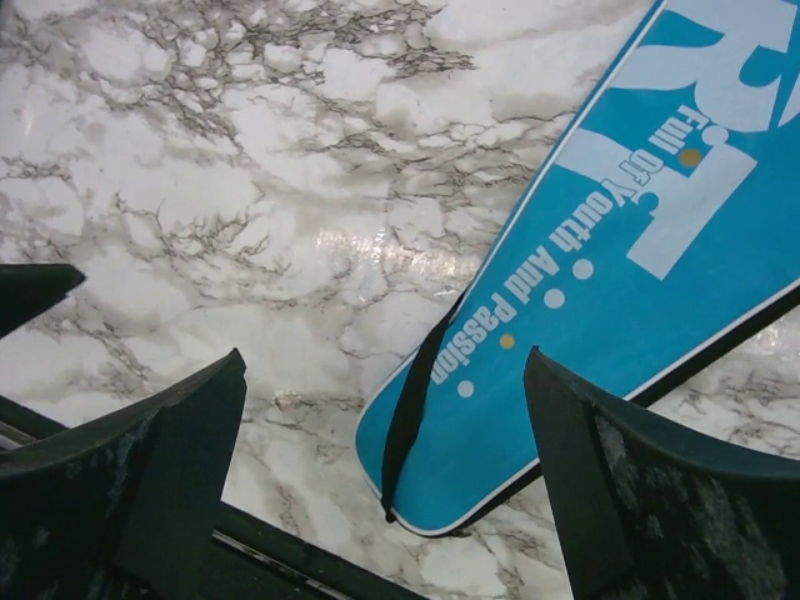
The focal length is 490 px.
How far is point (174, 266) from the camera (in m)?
0.427
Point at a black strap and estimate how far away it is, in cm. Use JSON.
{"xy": [406, 419], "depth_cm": 31.4}
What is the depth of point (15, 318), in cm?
21.2
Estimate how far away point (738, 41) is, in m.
0.285
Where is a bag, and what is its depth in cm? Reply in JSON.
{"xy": [645, 253], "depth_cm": 28.7}
